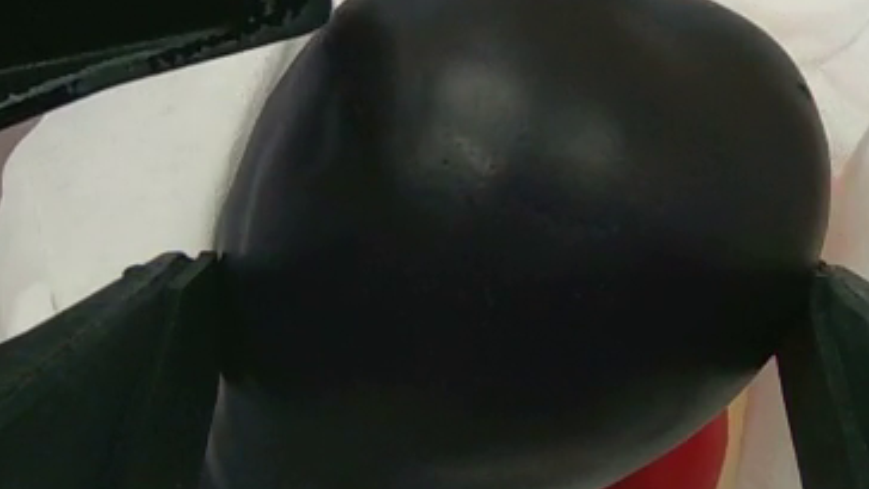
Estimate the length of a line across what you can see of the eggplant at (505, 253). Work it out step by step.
Real size: about 7.7 cm
Endpoints: (219, 232), (809, 277)
Apparent size = sqrt((809 - 219)^2 + (277 - 232)^2) = 592 px
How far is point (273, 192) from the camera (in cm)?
12.8
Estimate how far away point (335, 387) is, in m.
0.124
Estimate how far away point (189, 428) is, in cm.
13.0
